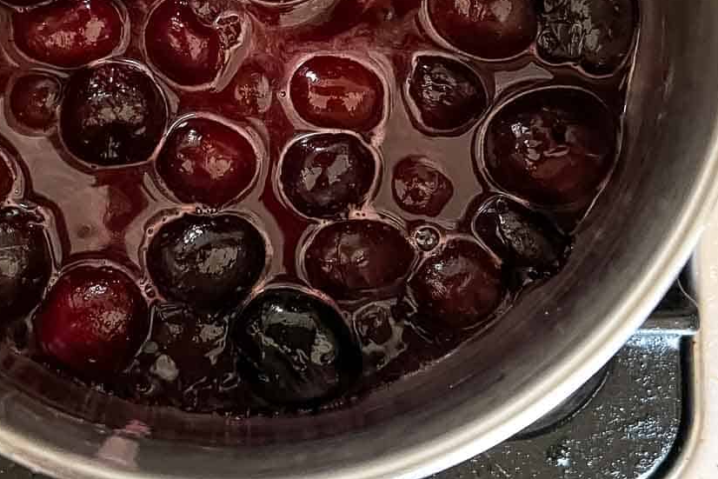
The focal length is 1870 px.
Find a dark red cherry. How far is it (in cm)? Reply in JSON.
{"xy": [550, 146], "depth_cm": 33.7}
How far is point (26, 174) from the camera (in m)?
0.349
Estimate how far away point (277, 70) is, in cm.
35.2
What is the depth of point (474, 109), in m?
0.347
